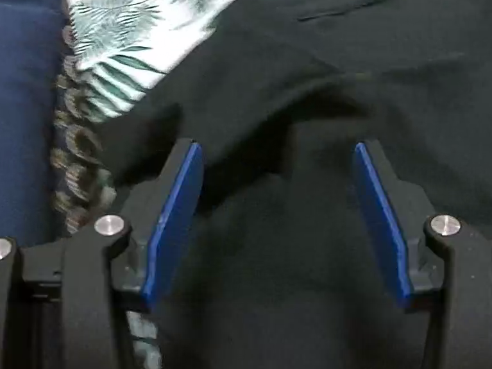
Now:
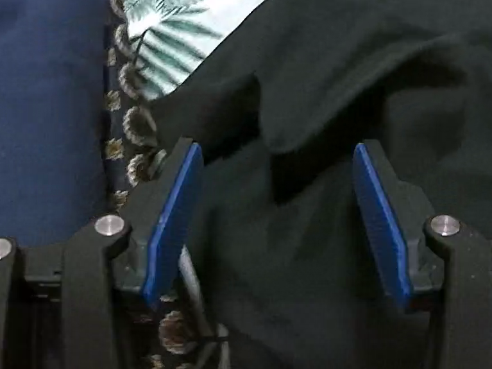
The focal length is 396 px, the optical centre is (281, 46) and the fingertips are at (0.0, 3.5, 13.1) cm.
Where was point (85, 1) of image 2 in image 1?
[42, 32]
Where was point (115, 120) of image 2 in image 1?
[61, 135]
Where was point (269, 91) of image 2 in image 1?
[193, 116]
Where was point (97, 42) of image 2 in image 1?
[49, 68]
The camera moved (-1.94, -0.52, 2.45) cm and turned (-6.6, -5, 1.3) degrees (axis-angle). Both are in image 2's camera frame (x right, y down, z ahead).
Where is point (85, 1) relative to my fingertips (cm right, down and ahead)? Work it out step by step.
Match in image 1: (42, 32)
Lens distortion: too large to triangulate
Depth by eye ≈ 14.0 cm
Right of the camera ≈ -7.6 cm
Down from the camera ≈ -1.7 cm
From the fingertips = (right, down, depth) - fingertips = (-7.6, -1.7, 14.0) - (0.0, 3.5, 13.1) = (-7.6, -5.2, 0.9) cm
Would the fingertips close on that exact spot? no
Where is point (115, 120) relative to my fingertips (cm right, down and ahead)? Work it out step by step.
Match in image 1: (61, 135)
Lens distortion: too large to triangulate
Depth by eye ≈ 13.6 cm
Right of the camera ≈ -6.2 cm
Down from the camera ≈ 2.8 cm
From the fingertips = (right, down, depth) - fingertips = (-6.2, 2.8, 13.6) - (0.0, 3.5, 13.1) = (-6.2, -0.7, 0.5) cm
Would the fingertips close on that exact spot? no
